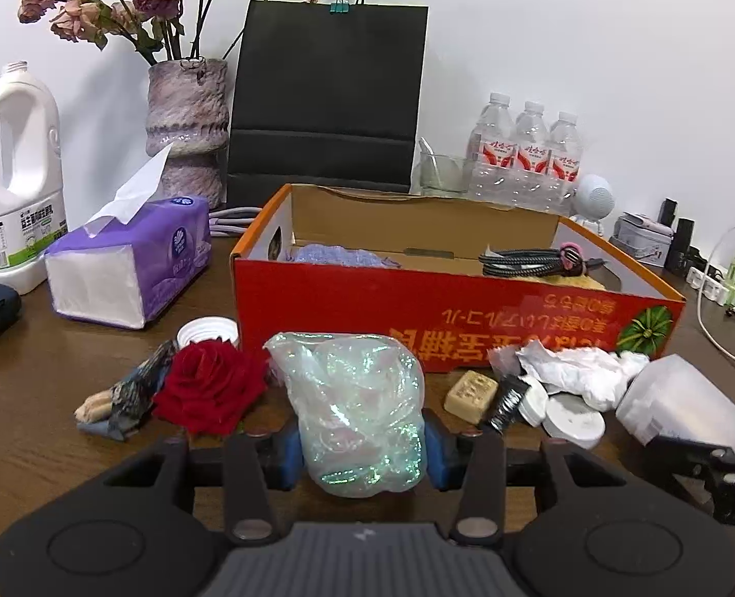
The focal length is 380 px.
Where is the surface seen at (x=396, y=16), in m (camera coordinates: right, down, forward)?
(0.038, -0.374, 0.408)

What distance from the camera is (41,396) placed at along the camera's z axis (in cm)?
16.8

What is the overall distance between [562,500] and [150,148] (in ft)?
1.965

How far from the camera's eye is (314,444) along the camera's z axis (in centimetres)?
11.9

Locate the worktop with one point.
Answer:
(22,389)

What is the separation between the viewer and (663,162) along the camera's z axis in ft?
1.869

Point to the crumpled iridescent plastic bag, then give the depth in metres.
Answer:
[355, 414], 0.123 metres

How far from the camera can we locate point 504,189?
0.573m

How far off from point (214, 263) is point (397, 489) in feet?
1.019

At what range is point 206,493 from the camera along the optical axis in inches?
5.45

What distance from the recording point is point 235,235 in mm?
437

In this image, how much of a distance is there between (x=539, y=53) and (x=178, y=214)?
60.6 cm

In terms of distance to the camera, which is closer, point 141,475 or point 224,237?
point 141,475

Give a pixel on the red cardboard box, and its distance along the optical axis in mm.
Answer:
(419, 312), 211 mm

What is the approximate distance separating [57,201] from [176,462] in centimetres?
39.1

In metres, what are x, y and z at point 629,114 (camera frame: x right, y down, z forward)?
(0.488, -0.354, 0.537)

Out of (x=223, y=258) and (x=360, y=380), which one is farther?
(x=223, y=258)

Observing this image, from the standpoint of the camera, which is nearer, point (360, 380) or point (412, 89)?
point (360, 380)

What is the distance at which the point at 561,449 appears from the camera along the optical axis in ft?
0.280

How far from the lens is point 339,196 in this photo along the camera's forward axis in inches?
15.63
